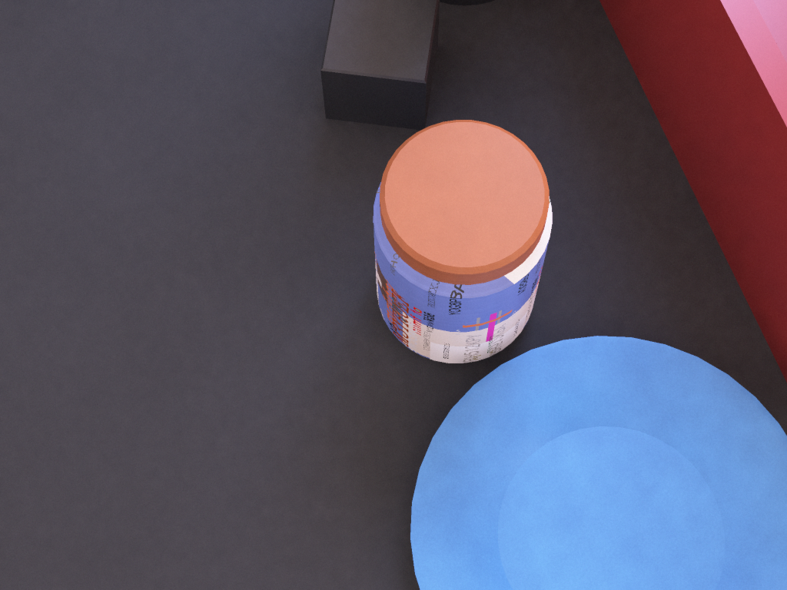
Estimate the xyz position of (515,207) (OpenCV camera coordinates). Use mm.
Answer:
(46, -33, 546)

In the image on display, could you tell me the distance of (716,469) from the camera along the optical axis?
61.2 cm

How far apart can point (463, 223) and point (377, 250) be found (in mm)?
45

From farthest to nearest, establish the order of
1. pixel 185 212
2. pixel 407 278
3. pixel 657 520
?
pixel 185 212, pixel 657 520, pixel 407 278

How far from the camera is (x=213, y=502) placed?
0.616m

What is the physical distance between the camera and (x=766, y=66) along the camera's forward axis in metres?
0.552

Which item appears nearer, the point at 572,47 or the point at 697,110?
the point at 697,110

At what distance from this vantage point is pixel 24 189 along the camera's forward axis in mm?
668

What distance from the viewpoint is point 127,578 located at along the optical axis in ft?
1.984

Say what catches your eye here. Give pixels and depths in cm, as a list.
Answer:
- jar (460, 240): 54.2 cm

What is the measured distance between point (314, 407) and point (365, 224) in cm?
9.0

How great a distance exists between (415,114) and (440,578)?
212 mm

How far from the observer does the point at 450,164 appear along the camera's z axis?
0.553m

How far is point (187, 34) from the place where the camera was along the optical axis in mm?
697

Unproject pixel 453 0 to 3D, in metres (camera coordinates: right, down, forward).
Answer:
(0.029, -0.143, 0.698)

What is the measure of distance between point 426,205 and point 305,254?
12.2 centimetres

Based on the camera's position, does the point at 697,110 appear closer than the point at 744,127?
No

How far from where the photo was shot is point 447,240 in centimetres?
54.1
